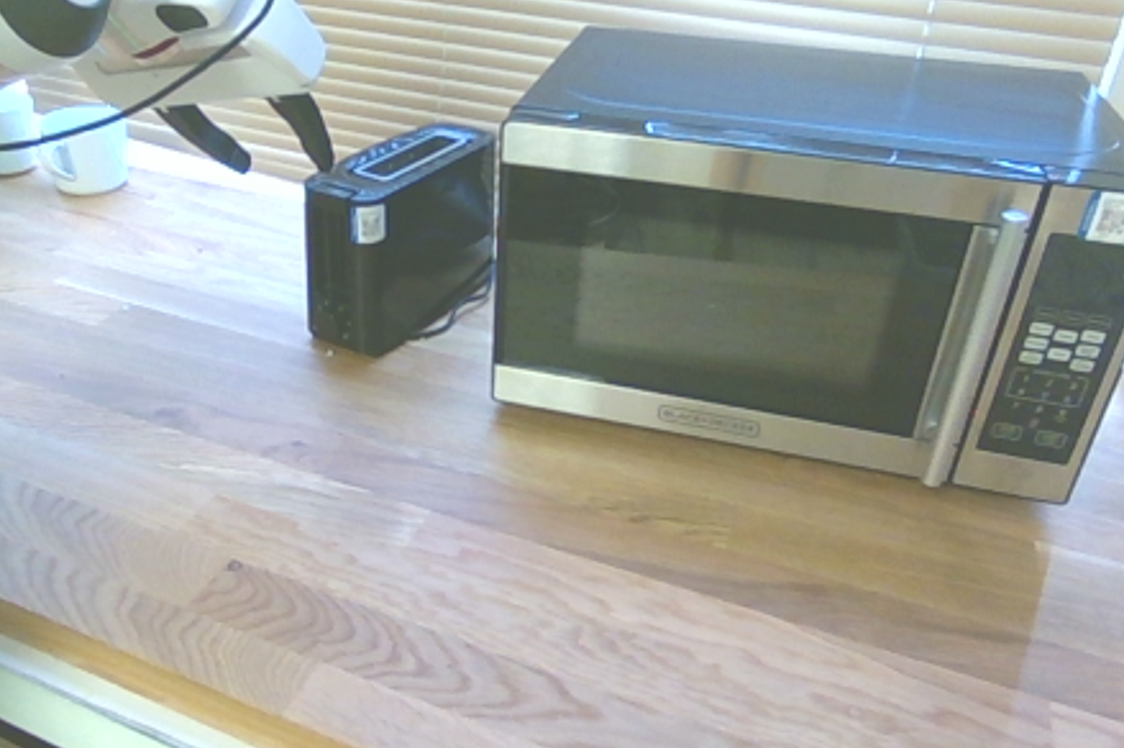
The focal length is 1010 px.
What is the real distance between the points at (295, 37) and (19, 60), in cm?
18.0
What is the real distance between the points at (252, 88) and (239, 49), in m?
0.036
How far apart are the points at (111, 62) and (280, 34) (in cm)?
15.4
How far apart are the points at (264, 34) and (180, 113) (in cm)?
15.9
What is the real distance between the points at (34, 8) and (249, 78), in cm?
19.0
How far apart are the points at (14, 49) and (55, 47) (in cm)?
2.1
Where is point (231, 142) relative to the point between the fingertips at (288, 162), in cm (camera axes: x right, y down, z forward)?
-4.5, -1.6, 0.0
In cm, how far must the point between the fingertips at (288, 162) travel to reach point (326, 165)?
4.8
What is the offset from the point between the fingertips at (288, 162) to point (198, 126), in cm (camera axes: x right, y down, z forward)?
-6.4, -2.2, -3.3
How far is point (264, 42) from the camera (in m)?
0.642
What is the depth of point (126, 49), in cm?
65.5
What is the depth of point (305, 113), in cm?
73.6
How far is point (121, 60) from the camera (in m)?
0.717
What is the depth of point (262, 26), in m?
0.636
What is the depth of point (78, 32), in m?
0.540
